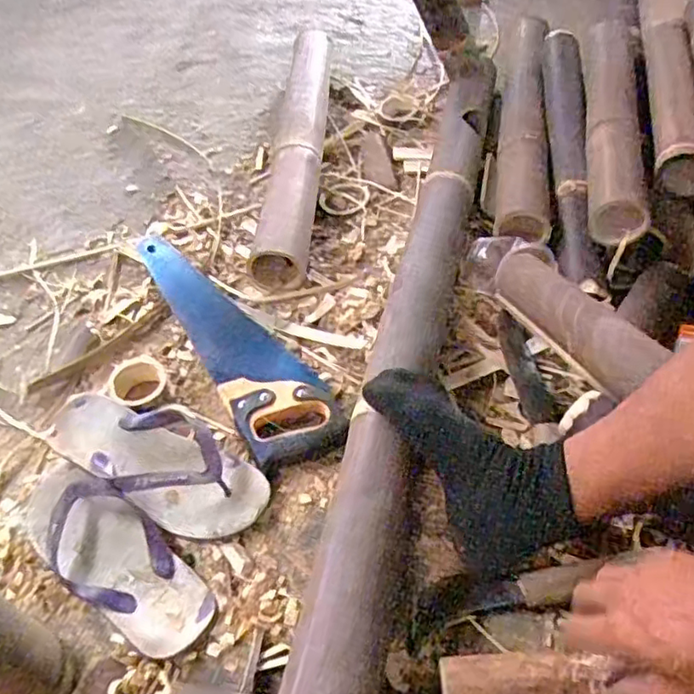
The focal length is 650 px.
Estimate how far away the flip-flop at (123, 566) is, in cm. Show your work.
Edge pixels: (36, 486), (198, 639)
Real size ≈ 21.9 cm
Apparent size = √((198 − 36)² + (639 − 486)²) = 223 px
Distance = focal length × real size / apparent size = 650 × 21.9 / 223 = 63.8 cm
